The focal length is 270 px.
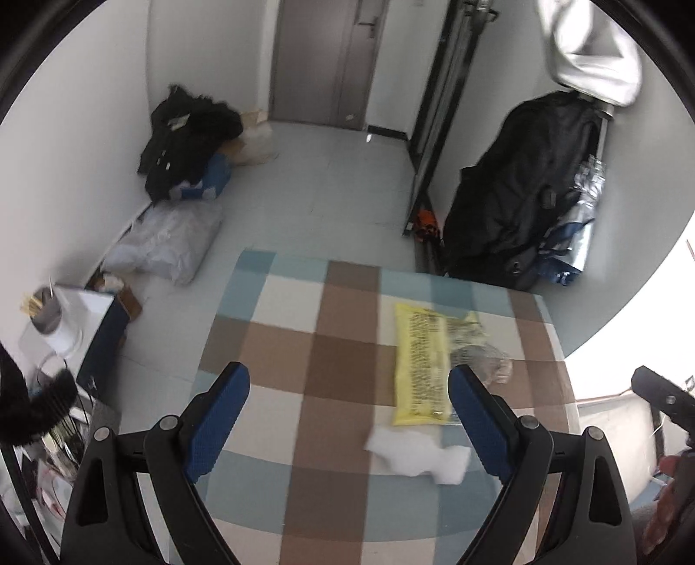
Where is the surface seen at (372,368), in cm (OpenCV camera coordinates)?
(2.4, 6.8, 24.4)

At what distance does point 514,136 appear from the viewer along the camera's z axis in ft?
1.116

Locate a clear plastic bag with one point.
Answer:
[169, 244]

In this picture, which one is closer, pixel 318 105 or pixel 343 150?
pixel 343 150

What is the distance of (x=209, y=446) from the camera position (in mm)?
67

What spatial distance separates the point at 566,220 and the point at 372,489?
424 millimetres

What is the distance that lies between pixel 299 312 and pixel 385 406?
0.125 meters

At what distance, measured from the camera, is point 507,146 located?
0.368m

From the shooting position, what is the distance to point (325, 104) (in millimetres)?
1843

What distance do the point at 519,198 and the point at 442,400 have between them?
329mm

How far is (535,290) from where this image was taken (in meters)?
0.438

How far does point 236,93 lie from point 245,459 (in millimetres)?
2059

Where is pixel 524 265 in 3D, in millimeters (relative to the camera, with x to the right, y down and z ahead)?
(303, -53, 380)

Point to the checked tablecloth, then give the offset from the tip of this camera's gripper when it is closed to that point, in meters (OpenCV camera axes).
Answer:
[330,347], offset (-0.015, 0.014, 0.120)

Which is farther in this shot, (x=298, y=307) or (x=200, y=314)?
(x=200, y=314)

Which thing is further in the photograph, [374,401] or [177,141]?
[177,141]

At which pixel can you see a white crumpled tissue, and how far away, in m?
(416, 454), 0.180 m

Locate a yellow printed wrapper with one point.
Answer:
(420,364)

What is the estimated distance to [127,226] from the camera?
777mm

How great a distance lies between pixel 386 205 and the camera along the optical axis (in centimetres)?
123.3

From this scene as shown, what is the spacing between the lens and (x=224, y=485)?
0.510ft

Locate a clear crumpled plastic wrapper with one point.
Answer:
(481, 360)

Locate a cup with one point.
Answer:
(47, 313)
